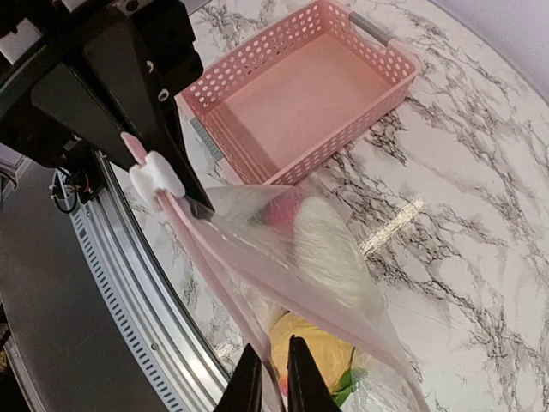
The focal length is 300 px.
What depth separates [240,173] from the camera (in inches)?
16.54

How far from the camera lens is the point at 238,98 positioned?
0.470 meters

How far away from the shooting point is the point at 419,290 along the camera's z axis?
1.141 ft

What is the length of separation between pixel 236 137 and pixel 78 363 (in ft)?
1.717

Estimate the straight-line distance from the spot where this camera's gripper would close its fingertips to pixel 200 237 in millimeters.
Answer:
48

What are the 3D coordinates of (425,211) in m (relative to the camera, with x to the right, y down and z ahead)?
(0.218, 0.011, 0.368)

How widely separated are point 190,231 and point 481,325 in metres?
0.426

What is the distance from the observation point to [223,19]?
1.751 ft

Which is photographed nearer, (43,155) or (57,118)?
(57,118)

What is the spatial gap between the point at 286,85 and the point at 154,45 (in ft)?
1.206

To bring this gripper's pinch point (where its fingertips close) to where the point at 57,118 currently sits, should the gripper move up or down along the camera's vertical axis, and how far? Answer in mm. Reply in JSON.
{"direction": "up", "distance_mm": 81}

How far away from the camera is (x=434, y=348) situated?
32.4 cm

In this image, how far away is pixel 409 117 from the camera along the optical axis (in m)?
0.402

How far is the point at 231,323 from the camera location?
1.296ft

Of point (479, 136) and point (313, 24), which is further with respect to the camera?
point (313, 24)

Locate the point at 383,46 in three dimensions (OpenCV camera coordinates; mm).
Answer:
(166, -225, 363)

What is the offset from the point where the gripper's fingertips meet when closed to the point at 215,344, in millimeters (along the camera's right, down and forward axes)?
(-76, 152, 298)

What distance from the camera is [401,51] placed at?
0.339 metres

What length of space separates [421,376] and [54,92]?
0.461 m

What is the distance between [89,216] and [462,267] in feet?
2.059

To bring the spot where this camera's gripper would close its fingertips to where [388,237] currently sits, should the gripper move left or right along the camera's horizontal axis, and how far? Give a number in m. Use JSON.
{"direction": "right", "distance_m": 0.161}

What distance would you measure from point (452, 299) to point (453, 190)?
151 millimetres

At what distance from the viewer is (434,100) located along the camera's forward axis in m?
0.398

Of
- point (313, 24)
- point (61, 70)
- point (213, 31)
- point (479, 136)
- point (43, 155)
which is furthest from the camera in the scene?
point (213, 31)

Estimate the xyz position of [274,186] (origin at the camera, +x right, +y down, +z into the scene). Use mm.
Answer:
(8, -20, 358)

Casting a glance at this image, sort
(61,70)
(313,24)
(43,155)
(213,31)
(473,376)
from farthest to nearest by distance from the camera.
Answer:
(213,31) > (313,24) > (473,376) > (43,155) > (61,70)

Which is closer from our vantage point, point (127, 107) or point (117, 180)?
point (127, 107)
